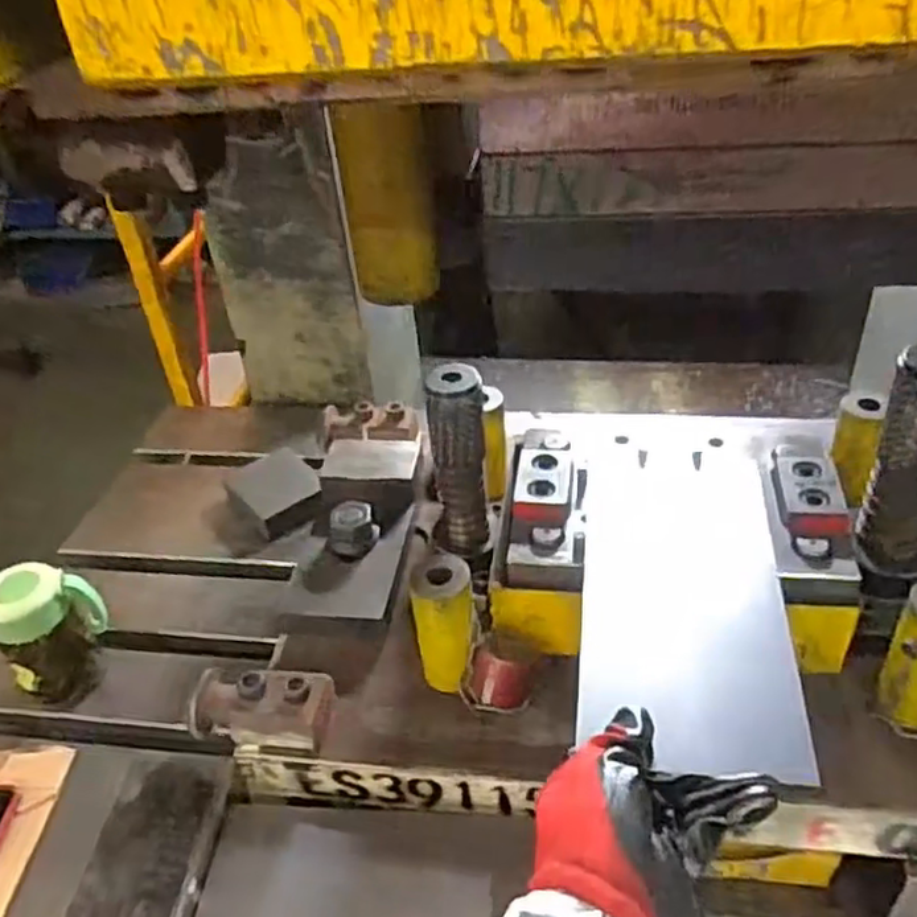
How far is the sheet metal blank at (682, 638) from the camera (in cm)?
52.5
